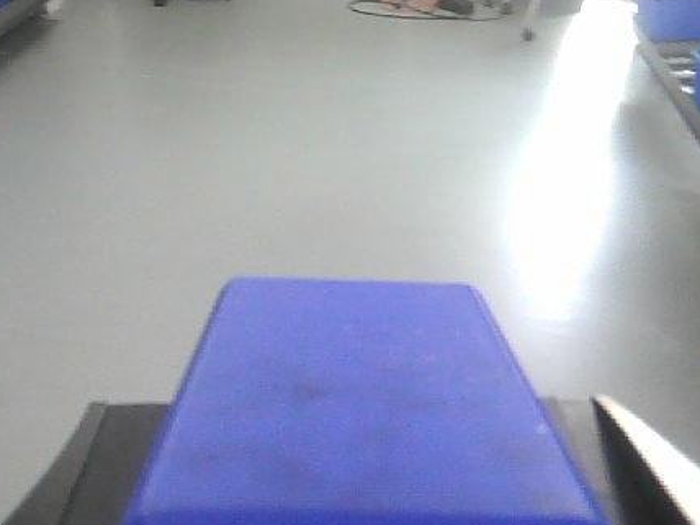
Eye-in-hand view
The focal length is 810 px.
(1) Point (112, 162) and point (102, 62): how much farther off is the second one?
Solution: 0.70 m.
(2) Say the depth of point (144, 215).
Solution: Looks like 2.18 m.
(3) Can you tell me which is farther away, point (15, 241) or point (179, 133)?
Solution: Point (179, 133) is further.
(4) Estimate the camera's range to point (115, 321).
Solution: 1.78 m, roughly.
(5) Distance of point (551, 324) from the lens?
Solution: Its depth is about 1.86 m.
